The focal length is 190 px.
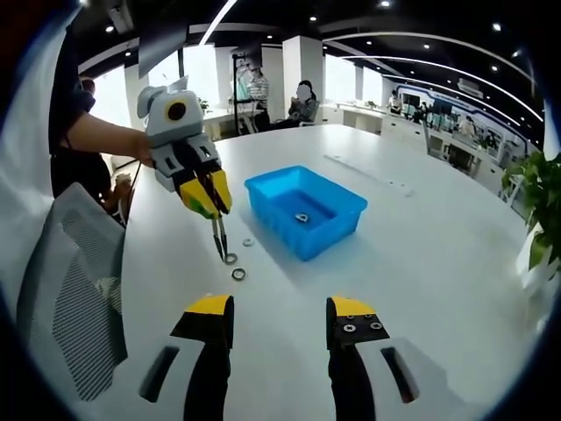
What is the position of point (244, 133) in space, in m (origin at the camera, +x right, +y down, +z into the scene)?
(-0.491, -1.095, 2.308)

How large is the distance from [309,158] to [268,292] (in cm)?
44.0

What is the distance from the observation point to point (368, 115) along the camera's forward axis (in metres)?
2.503

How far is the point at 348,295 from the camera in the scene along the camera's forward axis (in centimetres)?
18.6

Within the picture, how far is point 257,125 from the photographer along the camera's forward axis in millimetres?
2347

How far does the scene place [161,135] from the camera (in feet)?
0.565

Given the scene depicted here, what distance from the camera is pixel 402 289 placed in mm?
180

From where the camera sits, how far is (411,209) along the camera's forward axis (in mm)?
317

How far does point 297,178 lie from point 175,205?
0.852 ft

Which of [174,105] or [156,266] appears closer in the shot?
[174,105]

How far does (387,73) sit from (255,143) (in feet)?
21.569

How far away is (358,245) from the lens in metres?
0.249

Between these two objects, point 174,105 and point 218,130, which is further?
point 218,130

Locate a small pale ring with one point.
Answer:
(247, 241)

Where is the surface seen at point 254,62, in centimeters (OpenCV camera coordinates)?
(-26.9, -153.2, 138.9)

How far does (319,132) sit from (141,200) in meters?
0.821

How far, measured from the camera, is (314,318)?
0.546 ft
